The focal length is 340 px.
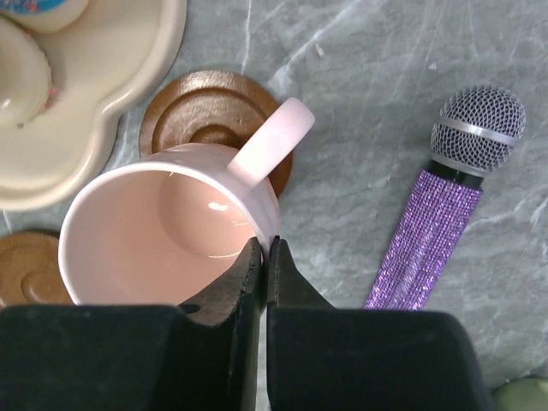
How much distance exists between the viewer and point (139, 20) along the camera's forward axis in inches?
8.60

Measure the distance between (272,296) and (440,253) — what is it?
0.582 feet

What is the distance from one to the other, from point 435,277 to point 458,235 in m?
0.035

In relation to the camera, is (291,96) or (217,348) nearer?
(217,348)

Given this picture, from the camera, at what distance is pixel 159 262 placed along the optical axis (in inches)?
7.41

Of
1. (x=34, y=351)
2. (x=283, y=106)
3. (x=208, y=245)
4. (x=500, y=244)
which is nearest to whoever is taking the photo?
(x=34, y=351)

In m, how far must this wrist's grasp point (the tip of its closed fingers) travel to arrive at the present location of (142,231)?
0.078

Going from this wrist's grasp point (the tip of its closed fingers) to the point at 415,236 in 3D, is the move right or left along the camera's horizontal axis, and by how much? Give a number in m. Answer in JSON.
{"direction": "right", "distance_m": 0.097}

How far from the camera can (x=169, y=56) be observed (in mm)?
221

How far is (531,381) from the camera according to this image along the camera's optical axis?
0.293 meters

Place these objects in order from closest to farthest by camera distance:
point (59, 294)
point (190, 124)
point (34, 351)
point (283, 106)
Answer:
point (34, 351) → point (283, 106) → point (190, 124) → point (59, 294)

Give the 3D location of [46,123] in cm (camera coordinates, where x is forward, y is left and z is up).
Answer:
(23.8, 16.7, 5.7)

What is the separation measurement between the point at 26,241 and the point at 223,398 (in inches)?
10.89

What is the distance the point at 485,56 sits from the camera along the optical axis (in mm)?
222

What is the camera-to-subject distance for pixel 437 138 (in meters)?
0.212

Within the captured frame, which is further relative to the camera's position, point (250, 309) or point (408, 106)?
point (408, 106)

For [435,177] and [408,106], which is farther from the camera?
[408,106]

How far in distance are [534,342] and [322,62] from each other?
0.296m

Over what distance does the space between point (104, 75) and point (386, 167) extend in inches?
8.11

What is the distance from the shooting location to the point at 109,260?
15.9cm

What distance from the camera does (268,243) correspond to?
131 mm

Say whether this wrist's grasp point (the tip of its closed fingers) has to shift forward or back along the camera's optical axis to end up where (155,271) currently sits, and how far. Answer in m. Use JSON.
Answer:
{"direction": "forward", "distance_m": 0.033}

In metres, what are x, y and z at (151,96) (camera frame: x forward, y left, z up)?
(0.234, 0.090, 0.075)

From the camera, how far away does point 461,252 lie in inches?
10.44

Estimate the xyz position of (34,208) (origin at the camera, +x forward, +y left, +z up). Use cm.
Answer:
(25.2, 18.6, -0.4)

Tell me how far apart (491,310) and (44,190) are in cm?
37.0

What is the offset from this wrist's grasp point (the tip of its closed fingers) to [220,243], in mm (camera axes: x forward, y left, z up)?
(64, 33, -7)
